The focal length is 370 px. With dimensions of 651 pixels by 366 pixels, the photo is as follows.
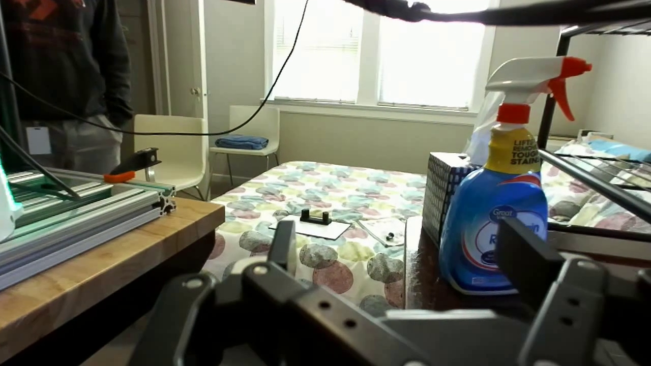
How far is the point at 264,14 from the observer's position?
3.164m

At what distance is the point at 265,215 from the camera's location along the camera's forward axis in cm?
163.6

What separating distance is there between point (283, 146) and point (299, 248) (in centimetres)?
224.8

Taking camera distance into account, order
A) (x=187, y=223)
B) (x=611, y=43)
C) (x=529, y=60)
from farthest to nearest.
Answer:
1. (x=611, y=43)
2. (x=187, y=223)
3. (x=529, y=60)

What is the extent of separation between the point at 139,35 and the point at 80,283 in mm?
3294

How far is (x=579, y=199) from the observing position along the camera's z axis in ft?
5.067

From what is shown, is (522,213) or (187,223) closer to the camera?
(522,213)

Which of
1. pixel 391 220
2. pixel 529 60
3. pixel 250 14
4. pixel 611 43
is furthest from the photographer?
pixel 250 14

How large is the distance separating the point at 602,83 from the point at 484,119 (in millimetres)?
2955

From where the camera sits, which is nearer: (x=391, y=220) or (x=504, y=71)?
(x=504, y=71)

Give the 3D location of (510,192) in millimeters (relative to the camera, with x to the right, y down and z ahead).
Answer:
(197, 7, 404)

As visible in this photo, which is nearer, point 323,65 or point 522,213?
point 522,213

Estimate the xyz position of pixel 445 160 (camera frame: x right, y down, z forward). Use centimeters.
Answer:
(17.3, -3.8, 55.0)

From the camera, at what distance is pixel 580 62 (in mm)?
356

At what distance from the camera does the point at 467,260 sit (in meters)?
0.419

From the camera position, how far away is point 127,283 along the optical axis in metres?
0.397

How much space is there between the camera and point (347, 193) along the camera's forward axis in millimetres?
1976

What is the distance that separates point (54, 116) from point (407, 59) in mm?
2606

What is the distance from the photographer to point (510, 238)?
0.480ft

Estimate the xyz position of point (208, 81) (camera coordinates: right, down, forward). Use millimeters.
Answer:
(-1106, -966, 3437)

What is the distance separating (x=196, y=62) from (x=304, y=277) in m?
2.149

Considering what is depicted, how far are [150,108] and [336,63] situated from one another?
1653 millimetres

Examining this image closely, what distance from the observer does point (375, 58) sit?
3146 millimetres
